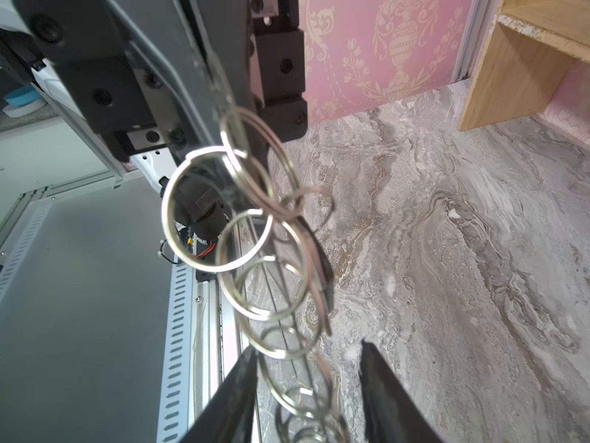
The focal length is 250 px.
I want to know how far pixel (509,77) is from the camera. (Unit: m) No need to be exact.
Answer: roughly 0.47 m
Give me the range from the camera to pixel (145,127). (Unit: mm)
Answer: roughly 123 mm
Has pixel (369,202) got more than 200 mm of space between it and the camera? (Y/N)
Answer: Y
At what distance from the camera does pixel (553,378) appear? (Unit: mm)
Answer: roughly 279 mm
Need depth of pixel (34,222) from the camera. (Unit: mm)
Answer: roughly 645 mm
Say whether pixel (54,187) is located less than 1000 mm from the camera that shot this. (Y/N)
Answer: Y
